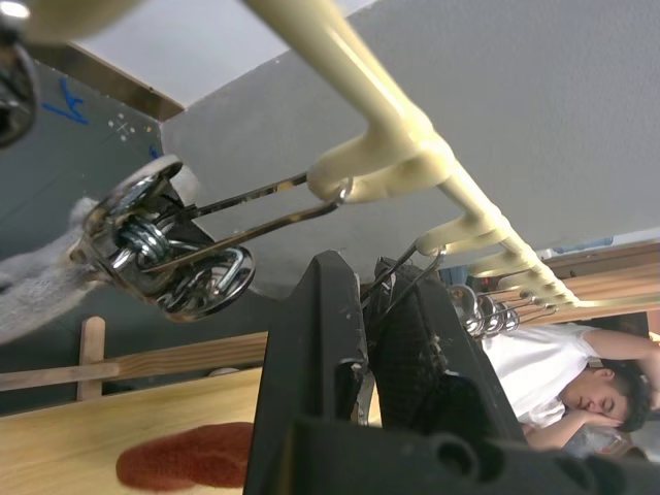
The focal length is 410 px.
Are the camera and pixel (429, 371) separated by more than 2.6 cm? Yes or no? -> yes
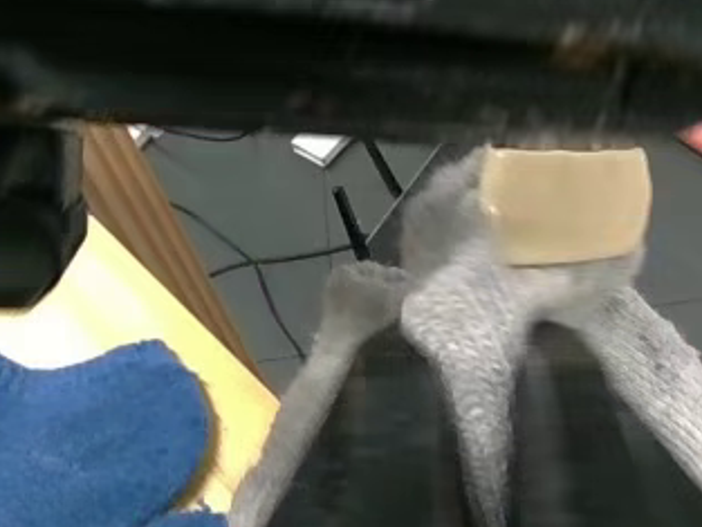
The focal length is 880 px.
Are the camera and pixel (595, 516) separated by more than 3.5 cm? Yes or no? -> yes
